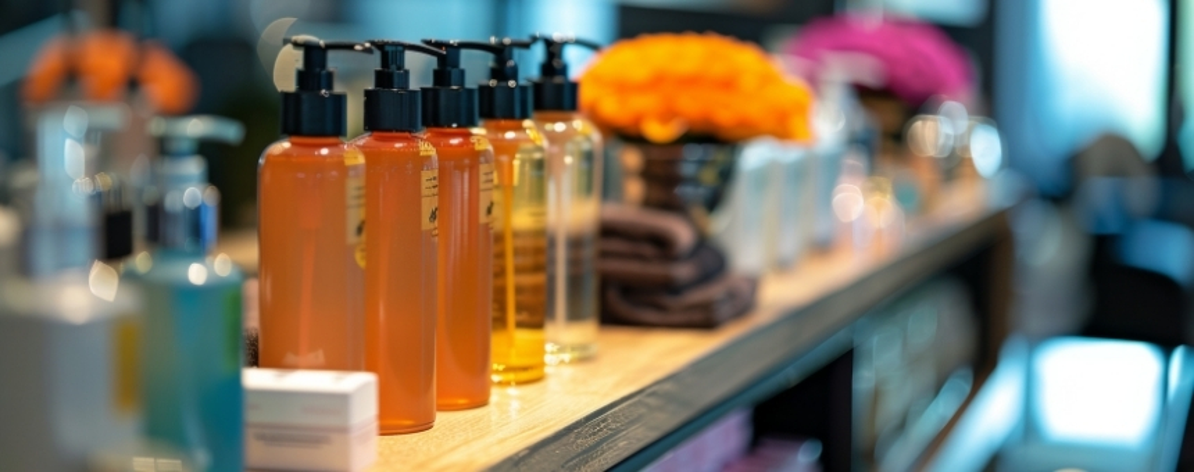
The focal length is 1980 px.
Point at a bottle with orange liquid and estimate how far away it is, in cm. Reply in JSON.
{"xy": [400, 246], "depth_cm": 100.5}
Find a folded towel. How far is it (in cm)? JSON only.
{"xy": [680, 304], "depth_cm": 142.4}
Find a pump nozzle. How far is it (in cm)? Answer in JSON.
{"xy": [315, 90], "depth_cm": 96.8}
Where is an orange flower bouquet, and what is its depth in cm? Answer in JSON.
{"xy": [694, 89], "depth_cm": 148.5}
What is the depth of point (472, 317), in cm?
107.3
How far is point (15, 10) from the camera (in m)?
1.920
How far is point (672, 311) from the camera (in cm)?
142.8
